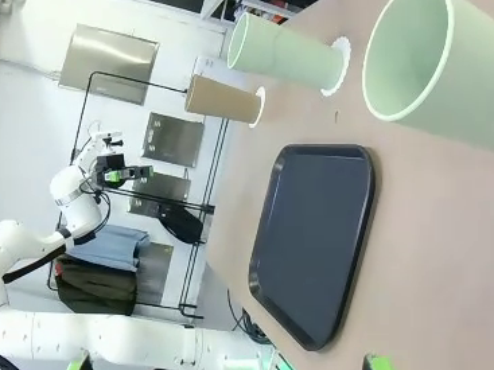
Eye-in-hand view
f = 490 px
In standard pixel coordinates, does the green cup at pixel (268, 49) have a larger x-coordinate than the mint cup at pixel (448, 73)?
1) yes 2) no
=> 2)
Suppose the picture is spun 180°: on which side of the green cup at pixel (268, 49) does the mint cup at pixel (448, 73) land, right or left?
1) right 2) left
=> 2)
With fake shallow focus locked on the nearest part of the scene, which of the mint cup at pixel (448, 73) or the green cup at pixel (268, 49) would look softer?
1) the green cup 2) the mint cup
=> 1)
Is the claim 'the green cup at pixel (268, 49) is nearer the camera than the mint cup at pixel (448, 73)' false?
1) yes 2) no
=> 1)
